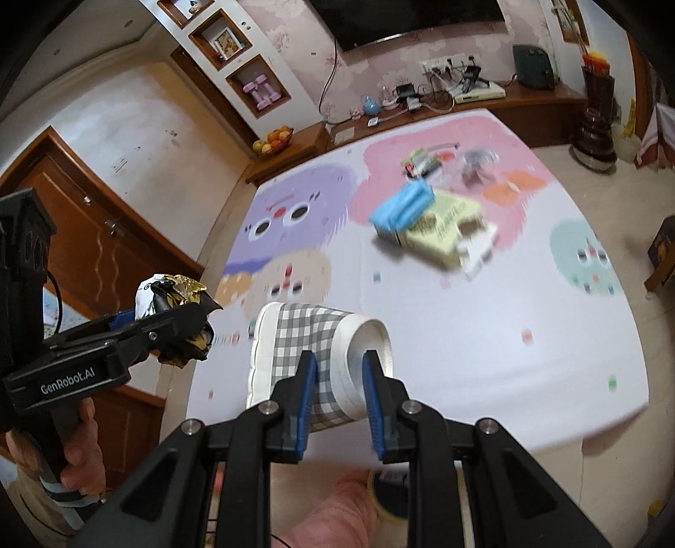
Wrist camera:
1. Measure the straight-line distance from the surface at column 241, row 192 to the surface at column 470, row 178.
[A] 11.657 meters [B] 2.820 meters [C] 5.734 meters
B
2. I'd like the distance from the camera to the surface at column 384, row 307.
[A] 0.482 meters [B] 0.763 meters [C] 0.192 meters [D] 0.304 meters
D
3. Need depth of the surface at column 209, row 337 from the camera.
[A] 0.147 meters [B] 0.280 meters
A
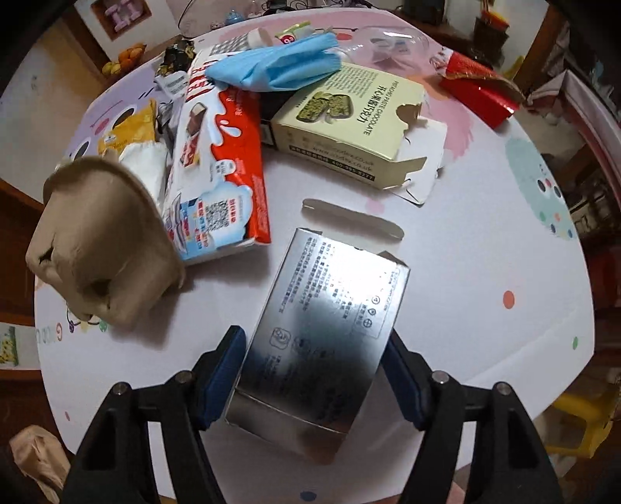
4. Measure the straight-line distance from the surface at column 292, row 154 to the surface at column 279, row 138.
0.016 meters.
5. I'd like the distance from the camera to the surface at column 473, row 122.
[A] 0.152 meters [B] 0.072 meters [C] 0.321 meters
A
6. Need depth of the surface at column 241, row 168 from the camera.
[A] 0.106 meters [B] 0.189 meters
A
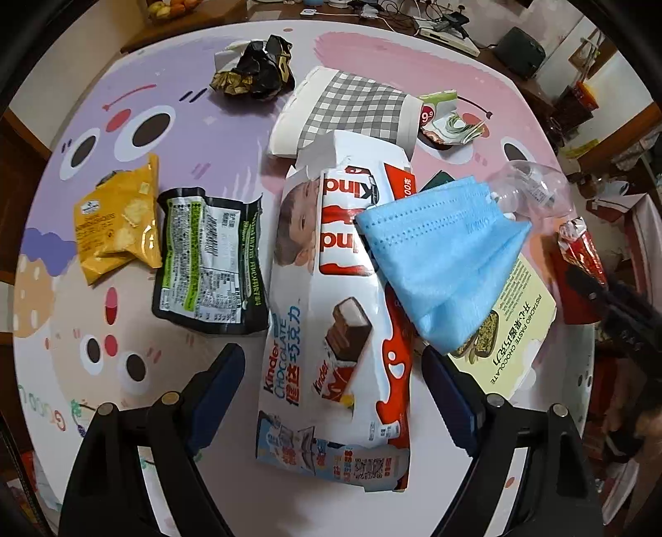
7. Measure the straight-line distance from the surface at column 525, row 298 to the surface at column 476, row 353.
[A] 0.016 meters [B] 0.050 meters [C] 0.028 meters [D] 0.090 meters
B
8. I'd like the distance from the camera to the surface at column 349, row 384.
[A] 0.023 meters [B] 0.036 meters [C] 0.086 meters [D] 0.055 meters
C
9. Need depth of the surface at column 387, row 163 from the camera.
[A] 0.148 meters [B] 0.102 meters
B
